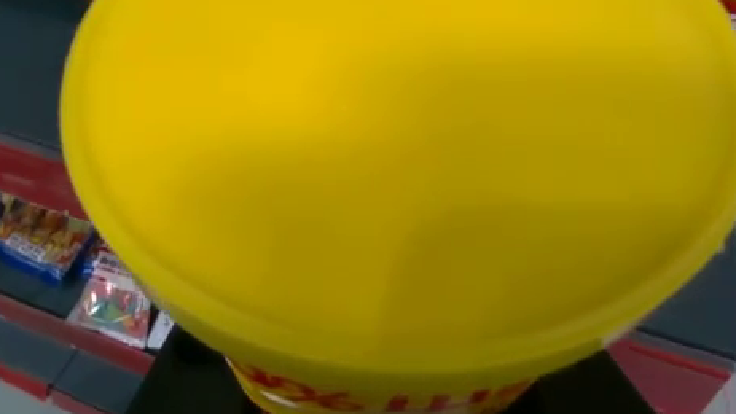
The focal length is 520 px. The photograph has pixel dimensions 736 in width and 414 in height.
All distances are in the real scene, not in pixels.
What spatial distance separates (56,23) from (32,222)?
1.477 feet

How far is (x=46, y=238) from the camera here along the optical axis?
759 millimetres

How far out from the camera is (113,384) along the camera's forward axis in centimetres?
104.6

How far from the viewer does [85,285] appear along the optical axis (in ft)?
2.397

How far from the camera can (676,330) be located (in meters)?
0.278

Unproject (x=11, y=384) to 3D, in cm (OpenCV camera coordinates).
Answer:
(-79.2, 39.5, 108.2)

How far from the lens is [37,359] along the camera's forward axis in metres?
1.069

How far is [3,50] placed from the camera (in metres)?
0.425

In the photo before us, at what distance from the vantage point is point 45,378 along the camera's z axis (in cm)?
104.9

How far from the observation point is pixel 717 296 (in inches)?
11.40

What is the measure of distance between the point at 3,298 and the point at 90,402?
0.401m

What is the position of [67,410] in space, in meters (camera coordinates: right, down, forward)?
(-0.648, 0.439, 1.059)

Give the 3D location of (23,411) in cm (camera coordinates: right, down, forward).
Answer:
(-77.1, 45.8, 108.7)

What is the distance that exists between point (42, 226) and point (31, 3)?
417 millimetres

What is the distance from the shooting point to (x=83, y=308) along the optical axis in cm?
71.1
